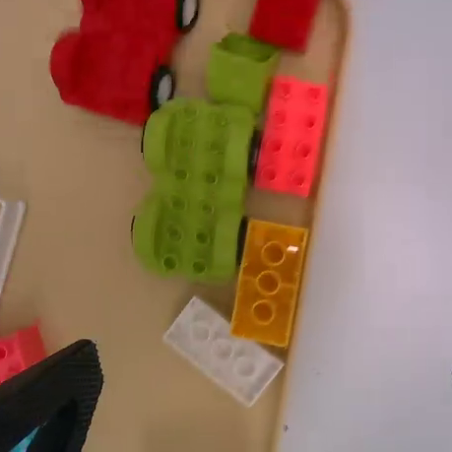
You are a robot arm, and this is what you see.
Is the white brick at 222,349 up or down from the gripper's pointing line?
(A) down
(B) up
A

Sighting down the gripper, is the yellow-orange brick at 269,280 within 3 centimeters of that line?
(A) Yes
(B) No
B

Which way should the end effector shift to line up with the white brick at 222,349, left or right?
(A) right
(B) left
B

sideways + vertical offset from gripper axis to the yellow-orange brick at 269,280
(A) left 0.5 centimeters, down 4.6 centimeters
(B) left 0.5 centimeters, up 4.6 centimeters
A

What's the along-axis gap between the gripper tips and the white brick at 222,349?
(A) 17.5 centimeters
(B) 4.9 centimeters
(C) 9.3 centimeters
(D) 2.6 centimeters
C

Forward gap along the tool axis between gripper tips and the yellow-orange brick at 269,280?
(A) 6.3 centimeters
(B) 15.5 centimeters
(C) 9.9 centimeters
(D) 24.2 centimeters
C

